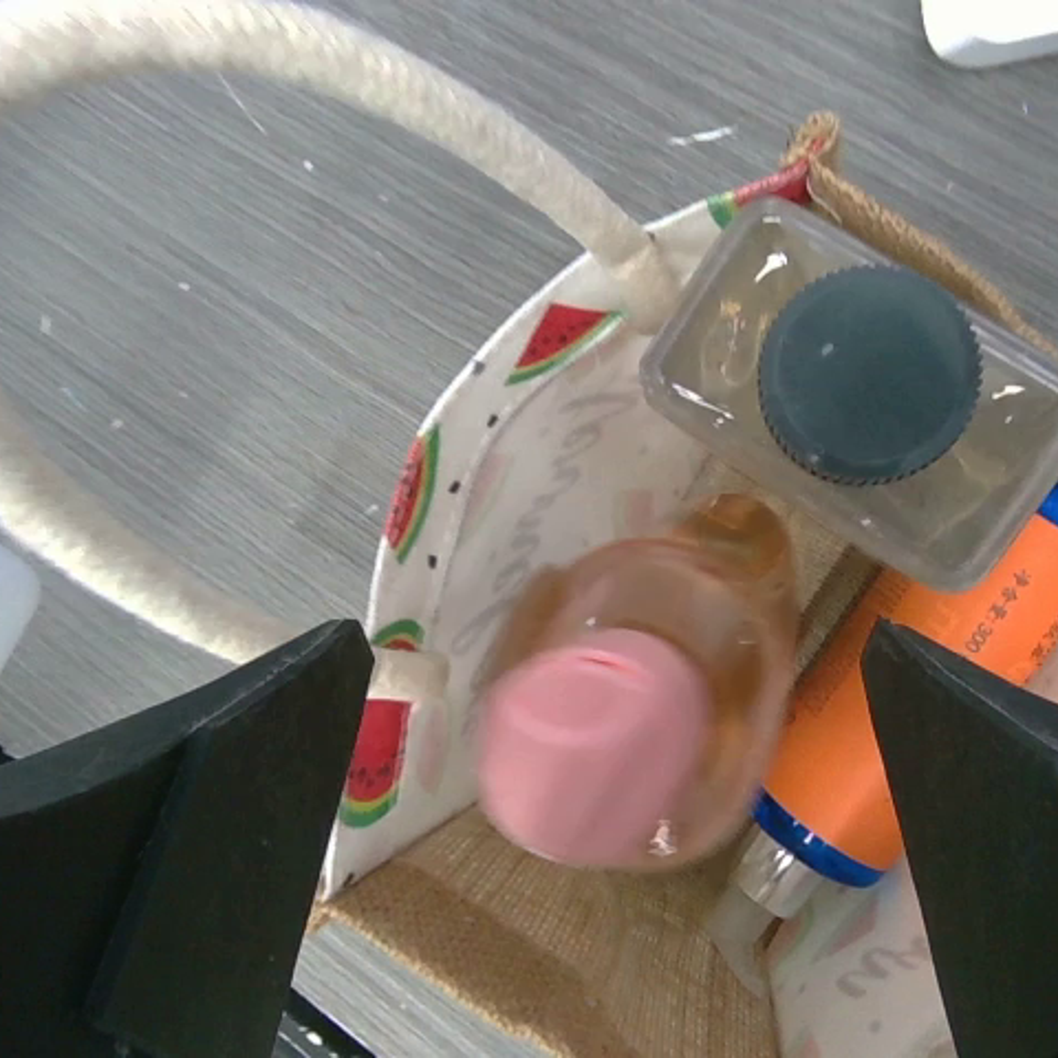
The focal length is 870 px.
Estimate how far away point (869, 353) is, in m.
0.13
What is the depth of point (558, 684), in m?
0.12
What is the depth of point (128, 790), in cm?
8.2
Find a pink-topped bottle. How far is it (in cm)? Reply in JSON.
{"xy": [605, 739], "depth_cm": 12.0}
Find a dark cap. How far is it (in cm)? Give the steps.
Location: (867, 375)
Edge pixels: (788, 455), (947, 296)
Size in the image = √((947 - 788)² + (455 - 296)²) = 225 px
True size ≈ 3.5 cm
Depth = focal length × true size / size in the image = 870 × 3.5 / 225 = 13.5 cm
